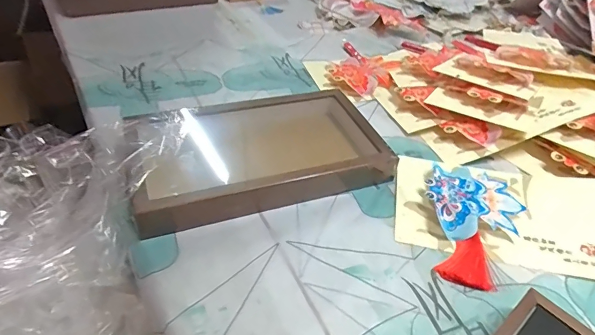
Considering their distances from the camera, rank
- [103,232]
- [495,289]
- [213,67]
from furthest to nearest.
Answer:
[213,67]
[103,232]
[495,289]

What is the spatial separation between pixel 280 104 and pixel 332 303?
1.124 feet

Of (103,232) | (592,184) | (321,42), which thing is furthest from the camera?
(321,42)

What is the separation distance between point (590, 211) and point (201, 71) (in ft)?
2.29

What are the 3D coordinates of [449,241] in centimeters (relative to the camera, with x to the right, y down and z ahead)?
(19.5, 9.5, 50.9)

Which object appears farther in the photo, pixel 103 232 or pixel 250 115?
pixel 250 115

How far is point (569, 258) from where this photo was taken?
0.50 meters

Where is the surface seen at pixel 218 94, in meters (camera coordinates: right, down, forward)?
(-0.145, -0.134, 0.751)

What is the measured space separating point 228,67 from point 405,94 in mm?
355

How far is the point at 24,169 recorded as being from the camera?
68.5 centimetres

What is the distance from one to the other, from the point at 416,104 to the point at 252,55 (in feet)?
1.20

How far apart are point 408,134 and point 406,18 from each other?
1.636ft

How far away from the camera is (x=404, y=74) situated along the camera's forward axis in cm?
79.4

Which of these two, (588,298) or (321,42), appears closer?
(588,298)

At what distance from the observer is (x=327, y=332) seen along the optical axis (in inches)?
16.27

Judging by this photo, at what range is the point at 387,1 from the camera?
108.8cm

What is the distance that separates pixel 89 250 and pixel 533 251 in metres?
0.55

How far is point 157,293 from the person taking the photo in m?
0.44

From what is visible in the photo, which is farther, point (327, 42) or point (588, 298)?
point (327, 42)

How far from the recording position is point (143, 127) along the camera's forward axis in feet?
1.78

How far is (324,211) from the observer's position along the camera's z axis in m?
0.54

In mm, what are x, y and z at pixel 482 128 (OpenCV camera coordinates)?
(307, -64, 656)

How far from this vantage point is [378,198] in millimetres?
565
